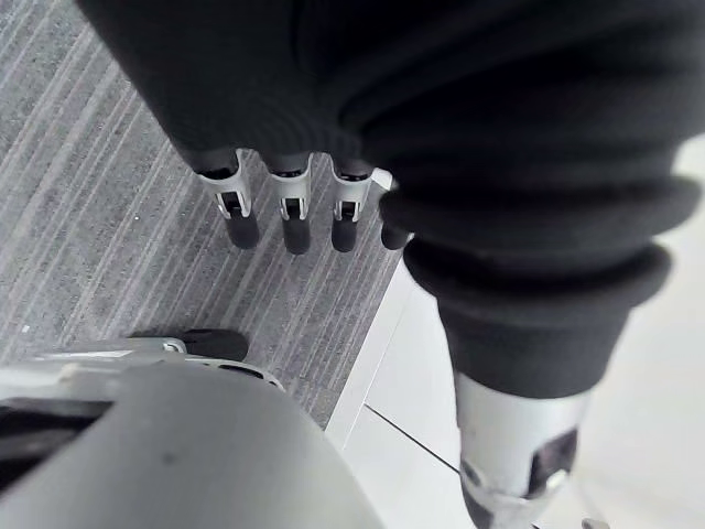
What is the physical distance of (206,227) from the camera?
0.490 metres

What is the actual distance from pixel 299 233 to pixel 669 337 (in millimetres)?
310

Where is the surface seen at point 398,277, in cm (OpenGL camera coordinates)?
(6.9, -0.7, -64.6)

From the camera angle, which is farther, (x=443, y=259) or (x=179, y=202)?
(x=179, y=202)

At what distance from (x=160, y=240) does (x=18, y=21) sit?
321mm

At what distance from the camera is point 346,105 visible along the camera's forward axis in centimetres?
6.1

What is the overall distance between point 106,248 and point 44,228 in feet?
0.248

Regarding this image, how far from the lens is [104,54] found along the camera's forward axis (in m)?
0.443

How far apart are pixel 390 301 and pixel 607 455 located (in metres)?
0.405

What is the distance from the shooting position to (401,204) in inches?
2.59

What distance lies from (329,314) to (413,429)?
9.02 inches

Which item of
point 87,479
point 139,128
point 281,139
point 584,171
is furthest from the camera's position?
point 139,128

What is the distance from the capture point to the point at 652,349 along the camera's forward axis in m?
0.281

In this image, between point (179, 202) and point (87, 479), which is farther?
point (179, 202)

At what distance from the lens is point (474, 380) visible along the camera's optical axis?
66 mm

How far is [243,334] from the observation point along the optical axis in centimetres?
53.0

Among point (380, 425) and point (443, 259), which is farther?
point (380, 425)

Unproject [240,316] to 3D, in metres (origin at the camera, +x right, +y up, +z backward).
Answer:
(-0.193, -0.068, -0.524)

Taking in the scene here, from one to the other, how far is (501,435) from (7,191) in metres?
0.619

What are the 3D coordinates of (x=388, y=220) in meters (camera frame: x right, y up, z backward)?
(0.006, 0.012, -0.075)

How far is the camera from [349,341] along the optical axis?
2.001 feet

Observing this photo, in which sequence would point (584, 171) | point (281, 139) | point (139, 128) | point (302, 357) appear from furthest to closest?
point (302, 357) > point (139, 128) > point (281, 139) > point (584, 171)

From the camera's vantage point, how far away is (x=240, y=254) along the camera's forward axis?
0.512m
